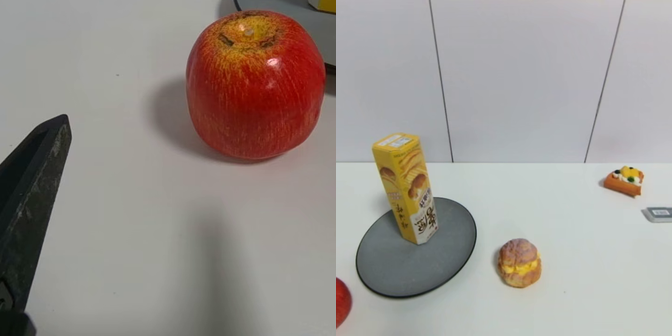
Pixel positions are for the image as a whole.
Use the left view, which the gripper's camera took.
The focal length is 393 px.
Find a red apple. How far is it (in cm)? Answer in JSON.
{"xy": [256, 85], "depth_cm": 18.7}
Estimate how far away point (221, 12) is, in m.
0.351
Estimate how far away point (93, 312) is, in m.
0.171
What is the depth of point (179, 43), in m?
0.316
